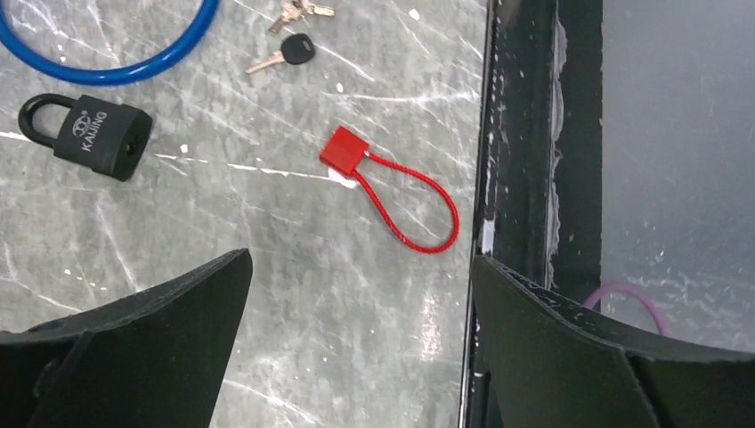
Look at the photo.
Distance the end effector must still advance to draw even with the black padlock? Measure in cm.

13.9

Does the TCP fall short of the small key near (x=295, y=53) after 40 centimetres along its heading? (yes/no)

no

L/R offset to the small key near (x=295, y=53) from the tips? Measure in cm. Count left as positive.

6.9

How far do I shift left or right to line up with the black padlock? Measure in cm. Count left as positive.

20.0

